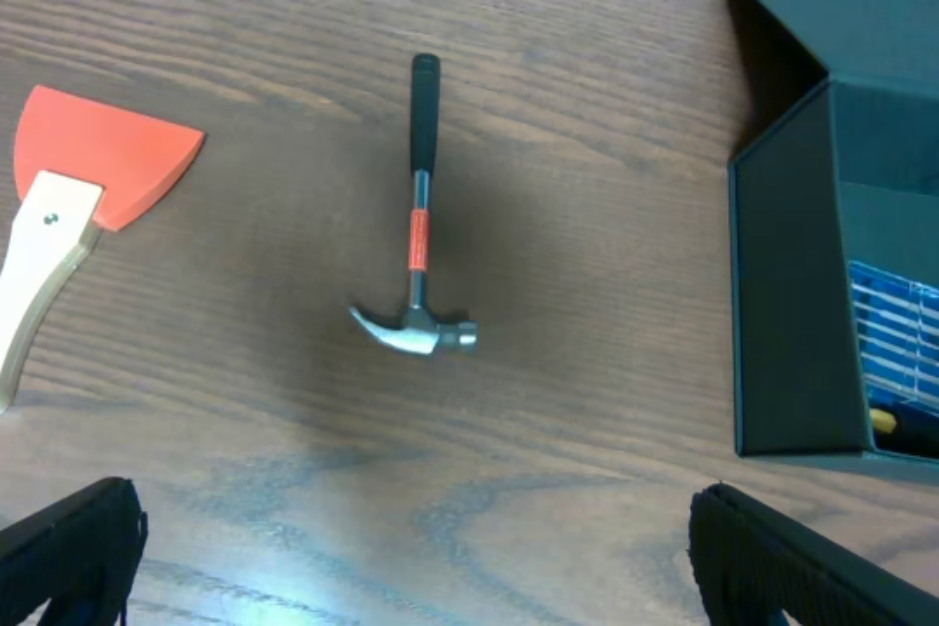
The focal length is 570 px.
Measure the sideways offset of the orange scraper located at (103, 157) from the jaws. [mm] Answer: About 169 mm to the left.
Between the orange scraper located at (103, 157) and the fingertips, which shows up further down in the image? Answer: In the image, the fingertips appear further down.
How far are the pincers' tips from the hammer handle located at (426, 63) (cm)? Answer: Close to 30.6 cm.
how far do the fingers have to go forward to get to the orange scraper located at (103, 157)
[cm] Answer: Close to 23.6 cm.
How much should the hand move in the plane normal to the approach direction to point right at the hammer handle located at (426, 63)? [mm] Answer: You'd move 5 mm to the right and 58 mm up.
